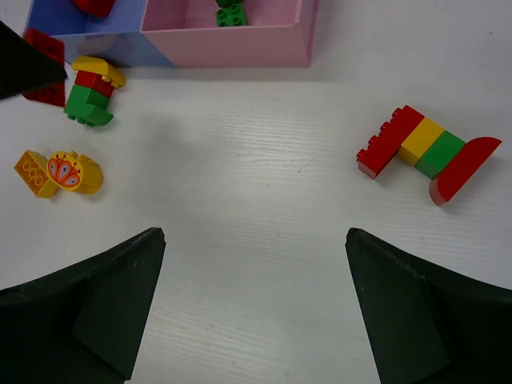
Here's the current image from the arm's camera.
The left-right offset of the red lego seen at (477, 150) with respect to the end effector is 17.7 cm right.
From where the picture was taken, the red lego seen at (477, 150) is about 24.7 cm away.
